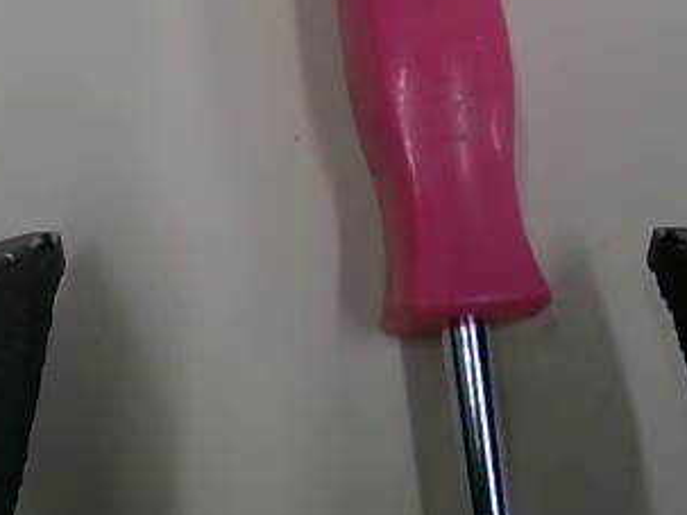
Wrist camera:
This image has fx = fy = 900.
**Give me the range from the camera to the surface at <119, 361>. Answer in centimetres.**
10.9 centimetres

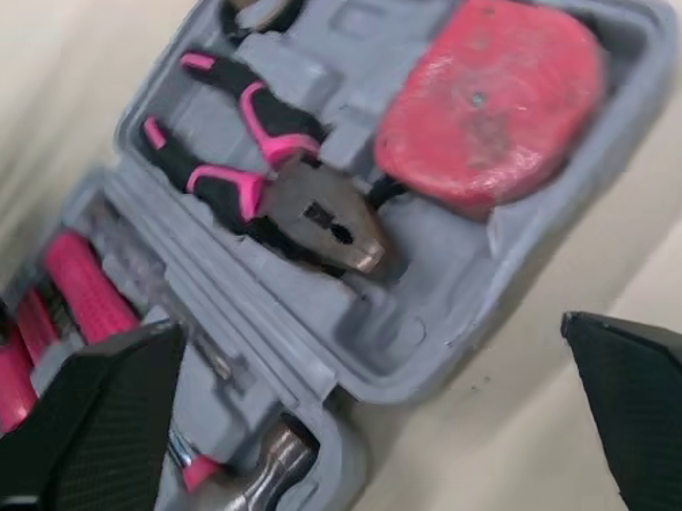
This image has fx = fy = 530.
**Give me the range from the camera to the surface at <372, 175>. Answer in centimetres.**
18.3 centimetres

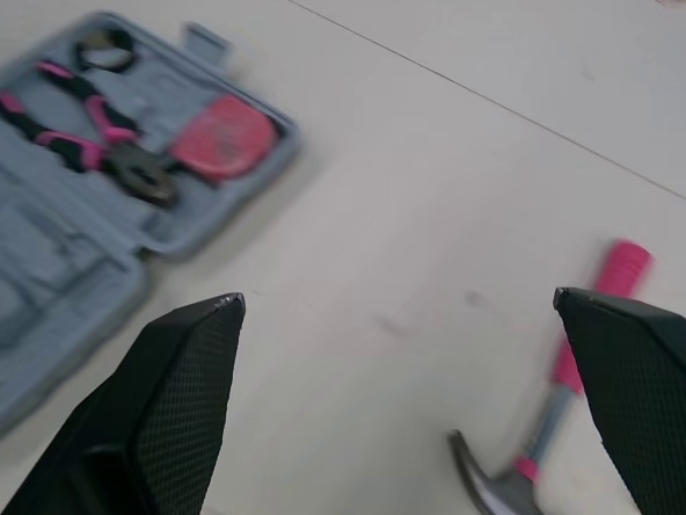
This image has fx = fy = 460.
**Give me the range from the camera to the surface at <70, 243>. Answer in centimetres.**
26.4 centimetres

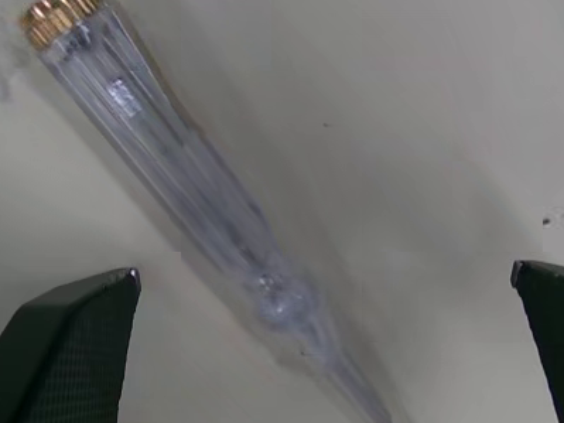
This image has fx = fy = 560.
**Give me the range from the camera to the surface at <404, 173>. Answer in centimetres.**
11.7 centimetres

